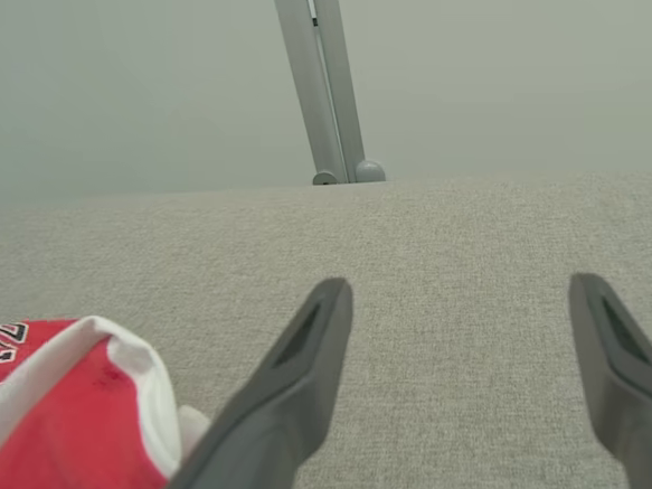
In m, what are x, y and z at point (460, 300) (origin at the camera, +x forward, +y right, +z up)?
(0.280, 0.070, -0.030)

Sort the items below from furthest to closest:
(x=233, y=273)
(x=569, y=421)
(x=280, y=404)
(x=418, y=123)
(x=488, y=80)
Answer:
(x=418, y=123), (x=488, y=80), (x=233, y=273), (x=569, y=421), (x=280, y=404)

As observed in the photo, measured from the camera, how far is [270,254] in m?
0.36

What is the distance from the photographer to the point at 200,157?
0.80 m

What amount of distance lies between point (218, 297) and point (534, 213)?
0.20 m

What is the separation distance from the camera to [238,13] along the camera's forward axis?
0.68 m

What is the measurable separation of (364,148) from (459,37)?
195mm

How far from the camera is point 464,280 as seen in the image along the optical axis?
0.966ft

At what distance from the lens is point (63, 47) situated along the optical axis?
29.89 inches

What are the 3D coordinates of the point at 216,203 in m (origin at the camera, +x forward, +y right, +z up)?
(0.457, -0.083, 0.032)

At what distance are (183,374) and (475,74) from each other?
1.762 feet

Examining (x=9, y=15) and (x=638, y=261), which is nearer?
(x=638, y=261)

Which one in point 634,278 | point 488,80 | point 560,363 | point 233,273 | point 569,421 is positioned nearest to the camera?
point 569,421

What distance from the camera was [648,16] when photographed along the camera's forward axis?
0.58m

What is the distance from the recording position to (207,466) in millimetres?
72

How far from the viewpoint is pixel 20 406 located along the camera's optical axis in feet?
0.58

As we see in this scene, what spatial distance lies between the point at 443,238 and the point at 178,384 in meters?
0.17

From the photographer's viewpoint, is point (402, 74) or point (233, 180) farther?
point (233, 180)

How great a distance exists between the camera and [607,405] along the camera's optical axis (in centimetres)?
7.7

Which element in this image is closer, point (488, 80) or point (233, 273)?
point (233, 273)

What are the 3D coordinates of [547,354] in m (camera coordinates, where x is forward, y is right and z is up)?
(0.236, 0.100, -0.051)

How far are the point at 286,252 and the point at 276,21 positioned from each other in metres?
0.42

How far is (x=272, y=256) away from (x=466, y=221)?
12.6cm
